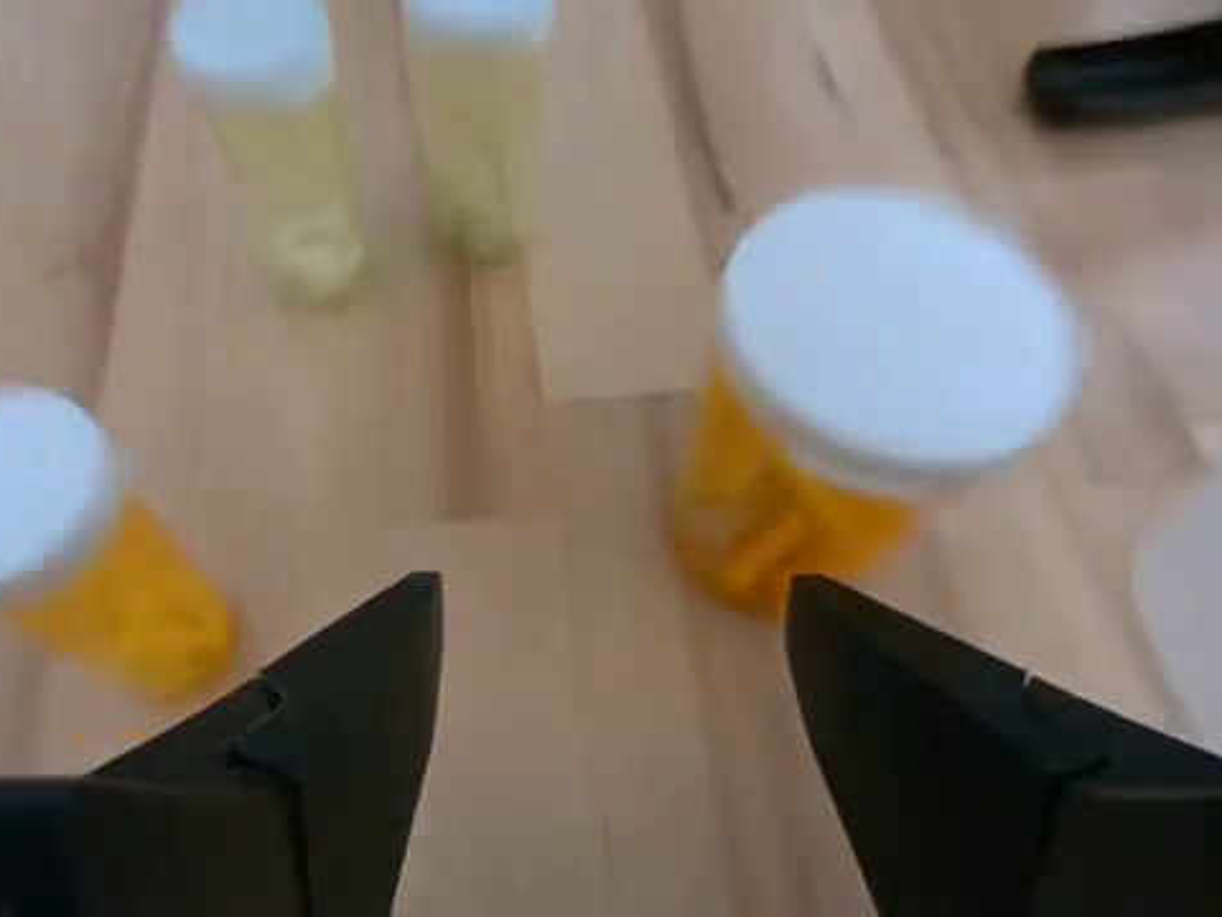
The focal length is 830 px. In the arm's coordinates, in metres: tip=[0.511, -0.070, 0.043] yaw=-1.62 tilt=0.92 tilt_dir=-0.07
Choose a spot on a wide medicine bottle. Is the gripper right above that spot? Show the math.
Wide medicine bottle: pixel (859, 411)
Spot straight below the gripper: (603, 696)
Gap right in the picture ≈ 0.026 m
Gap up in the picture ≈ 0.016 m
Picture right, in the arm's axes = (cos(yaw), sin(yaw)) = (cos(-1.62), sin(-1.62)) = (-0.049, -0.999)
Picture up, in the arm's axes = (-sin(yaw), cos(yaw)) = (0.999, -0.049)
Move = gap right × picture right + gap up × picture up = 0.026 × (-0.049, -0.999) + 0.016 × (0.999, -0.049) = (0.015, -0.027) m
Goal = tip + move = (0.511, -0.070) + (0.015, -0.027) = (0.526, -0.097) m
Length of the move = √(0.015² + (-0.027)²) = 0.031 m
Lined up (within 0.02 m)? 0.031 ≥ 0.02, so no
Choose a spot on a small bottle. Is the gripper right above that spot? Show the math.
Small bottle: pixel (31, 541)
Spot straight below the gripper: (603, 696)
Gap right in the picture ≈ -0.068 m
Gap up in the picture ≈ -0.001 m
Picture right, in the arm's axes = (cos(yaw), sin(yaw)) = (cos(-1.62), sin(-1.62)) = (-0.049, -0.999)
Picture up, in the arm's axes = (-sin(yaw), cos(yaw)) = (0.999, -0.049)
Move = gap right × picture right + gap up × picture up = -0.068 × (-0.049, -0.999) + (-0.001) × (0.999, -0.049) = (0.002, 0.068) m
Goal = tip + move = (0.511, -0.070) + (0.002, 0.068) = (0.513, -0.002) m
Length of the move = √(0.002² + 0.068²) = 0.068 m
Lined up (within 0.02 m)? 0.068 ≥ 0.02, so no
